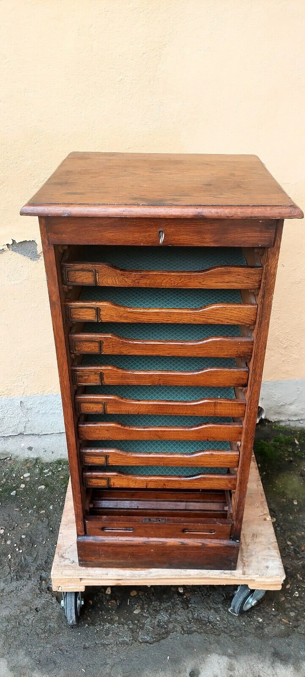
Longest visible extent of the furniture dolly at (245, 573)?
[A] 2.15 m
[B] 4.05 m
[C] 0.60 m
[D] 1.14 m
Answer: [C]
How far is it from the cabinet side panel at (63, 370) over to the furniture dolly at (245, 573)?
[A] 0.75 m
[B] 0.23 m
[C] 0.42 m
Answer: [A]
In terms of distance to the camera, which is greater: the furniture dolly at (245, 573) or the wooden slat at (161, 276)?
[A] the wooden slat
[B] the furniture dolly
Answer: [B]
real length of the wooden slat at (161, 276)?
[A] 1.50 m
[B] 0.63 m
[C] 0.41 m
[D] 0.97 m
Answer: [C]
